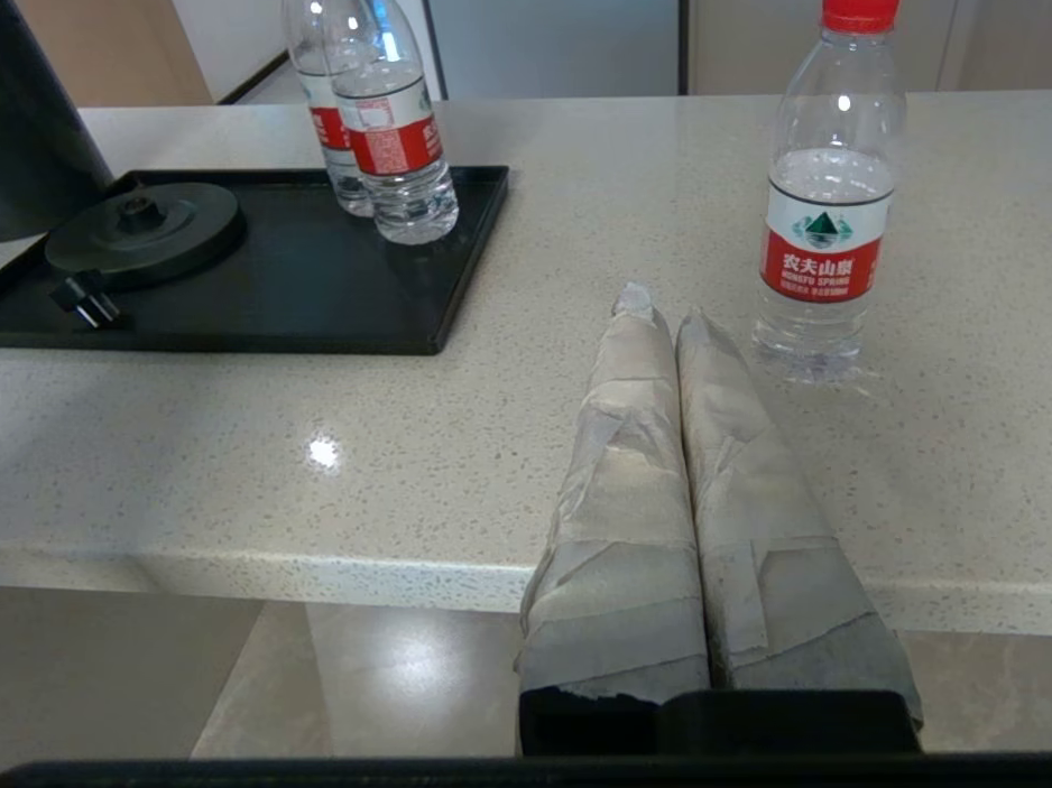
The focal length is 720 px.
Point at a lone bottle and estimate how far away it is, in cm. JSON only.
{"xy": [829, 193], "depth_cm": 33.7}
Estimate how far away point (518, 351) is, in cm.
45.3
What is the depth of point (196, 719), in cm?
118.0
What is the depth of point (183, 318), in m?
0.489
